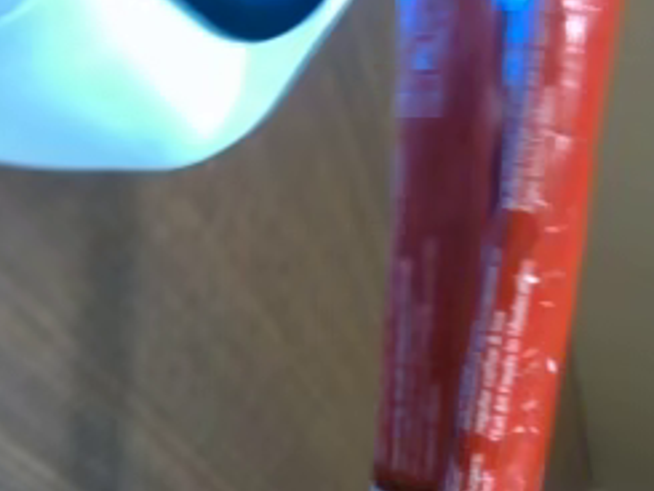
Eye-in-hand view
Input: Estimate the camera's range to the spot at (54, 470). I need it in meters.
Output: 0.200m
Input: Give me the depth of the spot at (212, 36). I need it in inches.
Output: 4.6in
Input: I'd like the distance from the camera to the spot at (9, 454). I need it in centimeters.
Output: 18.9cm
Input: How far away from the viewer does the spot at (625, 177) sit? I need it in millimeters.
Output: 392mm
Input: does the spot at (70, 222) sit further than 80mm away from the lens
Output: yes
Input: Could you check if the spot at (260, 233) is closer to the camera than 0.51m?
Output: yes
